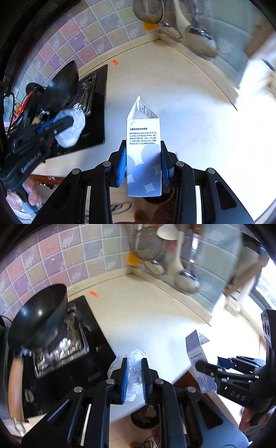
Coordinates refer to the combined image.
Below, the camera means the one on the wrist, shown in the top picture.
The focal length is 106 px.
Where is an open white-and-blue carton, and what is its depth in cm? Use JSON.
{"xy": [144, 146], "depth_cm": 9.4}
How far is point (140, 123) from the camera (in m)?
0.10
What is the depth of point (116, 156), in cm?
8.2
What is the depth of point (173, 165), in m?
0.07
